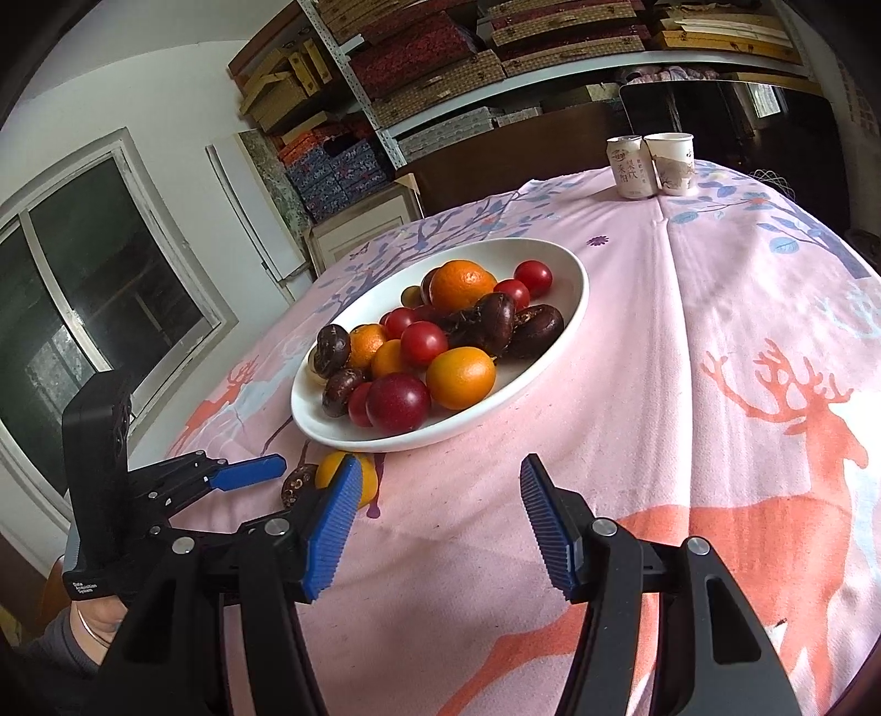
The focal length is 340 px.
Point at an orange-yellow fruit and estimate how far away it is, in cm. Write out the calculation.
Location: (460, 376)
Edge pixels: (430, 393), (492, 362)
Size in pixels = √((492 − 430)² + (393 − 362)²) = 69 px
Physical size ≈ 4.0 cm
Distance = focal length × physical size ÷ size in pixels = 340 × 4.0 ÷ 69 = 19.7 cm
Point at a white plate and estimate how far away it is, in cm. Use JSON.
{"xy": [500, 257], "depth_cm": 32.0}
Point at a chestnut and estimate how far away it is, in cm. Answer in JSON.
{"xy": [344, 381], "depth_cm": 23.0}
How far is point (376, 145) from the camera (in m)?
1.229
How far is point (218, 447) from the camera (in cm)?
32.6
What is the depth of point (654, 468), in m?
0.130
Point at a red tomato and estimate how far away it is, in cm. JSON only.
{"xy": [533, 274], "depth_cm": 25.1}
